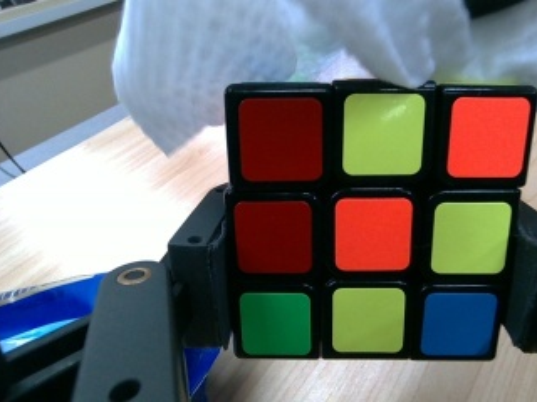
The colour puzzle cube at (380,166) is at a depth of 73 mm.
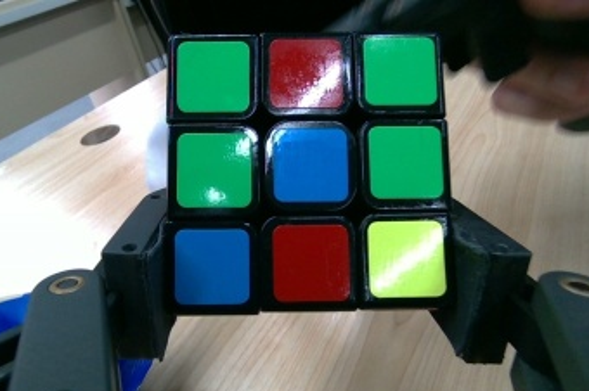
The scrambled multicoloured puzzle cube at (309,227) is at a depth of 77 mm.
